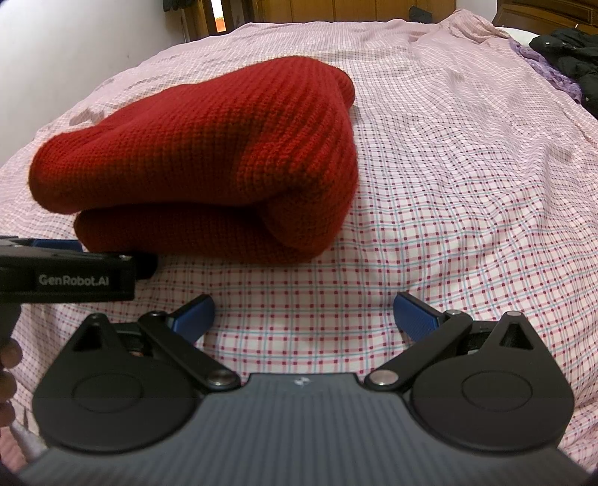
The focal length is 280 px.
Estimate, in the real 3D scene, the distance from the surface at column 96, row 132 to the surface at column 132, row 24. 295.5 cm.
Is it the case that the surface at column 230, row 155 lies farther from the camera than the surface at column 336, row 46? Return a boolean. False
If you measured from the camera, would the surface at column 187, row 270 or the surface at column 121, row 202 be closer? The surface at column 121, row 202.
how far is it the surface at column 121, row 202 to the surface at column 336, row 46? 59.8 cm.
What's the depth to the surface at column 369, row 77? 37.0 cm.
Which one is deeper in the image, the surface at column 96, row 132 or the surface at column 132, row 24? The surface at column 132, row 24.
